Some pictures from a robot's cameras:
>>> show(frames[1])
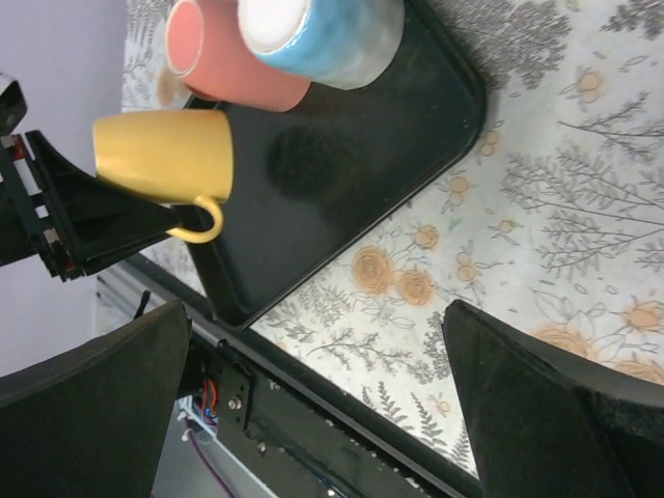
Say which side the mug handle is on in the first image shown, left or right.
Left.

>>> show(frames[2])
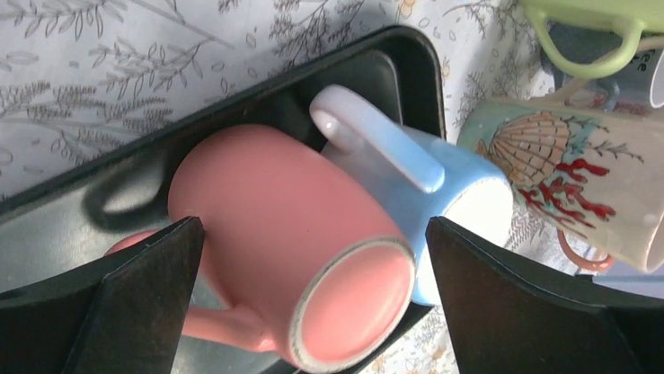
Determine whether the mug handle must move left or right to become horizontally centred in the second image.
Left.

